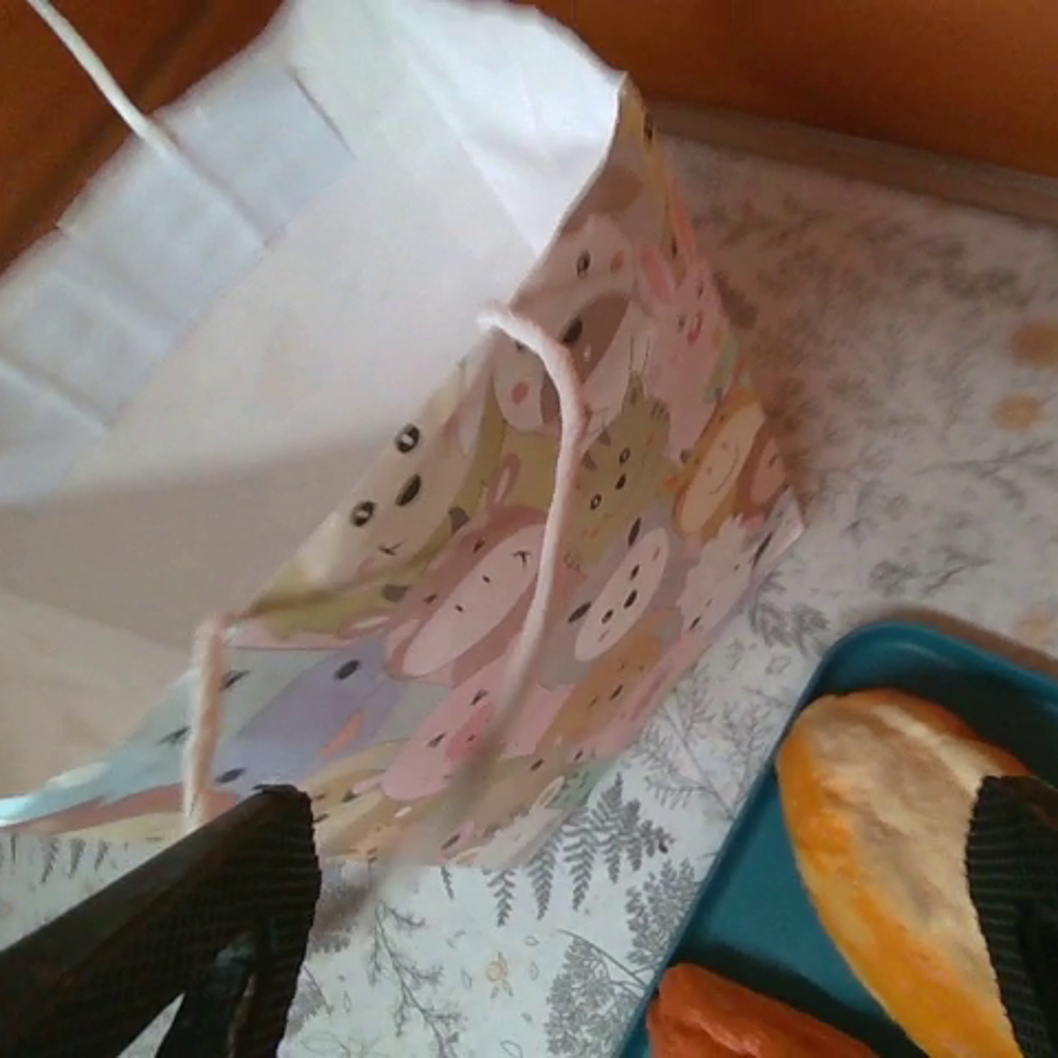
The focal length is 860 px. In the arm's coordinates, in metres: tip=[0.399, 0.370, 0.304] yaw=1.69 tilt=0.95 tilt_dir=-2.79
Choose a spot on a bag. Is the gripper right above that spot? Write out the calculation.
Bag: pixel (386, 285)
Going straight down, the gripper lands at: (848, 904)
Gap right in the picture ≈ -0.126 m
Gap up in the picture ≈ 0.201 m
Picture right, in the arm's axes = (cos(yaw), sin(yaw)) = (cos(1.69), sin(1.69)) = (-0.119, 0.993)
Picture up, in the arm's axes = (-sin(yaw), cos(yaw)) = (-0.993, -0.119)
Move = gap right * picture right + gap up * picture up = -0.126 * (-0.119, 0.993) + 0.201 * (-0.993, -0.119) = (-0.185, -0.149) m
Goal = tip + move = (0.399, 0.370) + (-0.185, -0.149) = (0.214, 0.221) m
Distance to move = sqrt((-0.185)^2 + (-0.149)^2) = 0.238 m
Lined up (within 0.02 m)? 0.238 >= 0.02, so no
